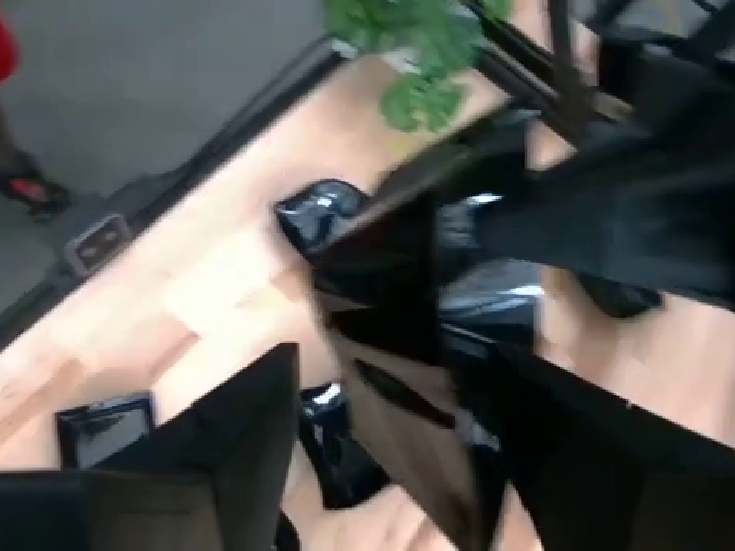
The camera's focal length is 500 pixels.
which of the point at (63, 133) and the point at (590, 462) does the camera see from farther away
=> the point at (63, 133)
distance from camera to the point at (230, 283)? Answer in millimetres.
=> ~404mm
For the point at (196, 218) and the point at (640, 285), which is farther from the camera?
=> the point at (196, 218)
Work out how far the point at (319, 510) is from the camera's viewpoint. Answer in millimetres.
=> ~361mm
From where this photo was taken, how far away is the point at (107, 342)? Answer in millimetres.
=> ~363mm
